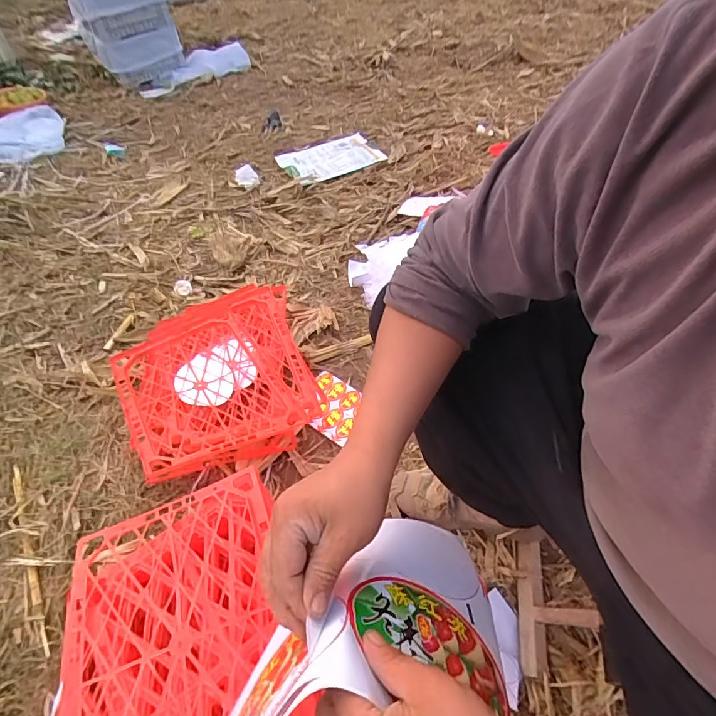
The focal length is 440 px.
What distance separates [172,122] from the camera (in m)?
1.788

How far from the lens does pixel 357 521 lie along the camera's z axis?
1.060 ft

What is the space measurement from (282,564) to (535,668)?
574 millimetres

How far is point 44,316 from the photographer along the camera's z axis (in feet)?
3.695

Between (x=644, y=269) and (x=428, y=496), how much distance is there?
24.63 inches

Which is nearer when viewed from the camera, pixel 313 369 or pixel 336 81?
pixel 313 369

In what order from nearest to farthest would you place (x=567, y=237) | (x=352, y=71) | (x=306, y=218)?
(x=567, y=237)
(x=306, y=218)
(x=352, y=71)

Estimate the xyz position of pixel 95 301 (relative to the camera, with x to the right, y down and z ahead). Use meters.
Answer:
(-0.711, -0.152, 1.189)

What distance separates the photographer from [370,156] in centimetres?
166.0

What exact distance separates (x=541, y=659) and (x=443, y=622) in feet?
1.402

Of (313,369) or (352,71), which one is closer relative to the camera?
(313,369)

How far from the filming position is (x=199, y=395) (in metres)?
0.858

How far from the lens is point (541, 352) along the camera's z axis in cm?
45.0

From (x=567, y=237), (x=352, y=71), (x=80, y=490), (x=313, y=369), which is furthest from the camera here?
(x=352, y=71)

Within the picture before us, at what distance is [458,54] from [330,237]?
1645 millimetres

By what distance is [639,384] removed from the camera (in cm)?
26.2

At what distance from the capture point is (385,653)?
0.298 metres

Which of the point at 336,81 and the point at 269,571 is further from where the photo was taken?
the point at 336,81

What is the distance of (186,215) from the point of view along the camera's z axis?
146.5cm

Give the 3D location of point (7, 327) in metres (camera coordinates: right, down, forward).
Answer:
(-0.873, -0.076, 1.094)

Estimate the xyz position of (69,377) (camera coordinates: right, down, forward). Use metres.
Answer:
(-0.657, 0.044, 1.001)

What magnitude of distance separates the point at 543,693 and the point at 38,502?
90.6 centimetres

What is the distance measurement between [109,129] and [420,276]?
1.911m
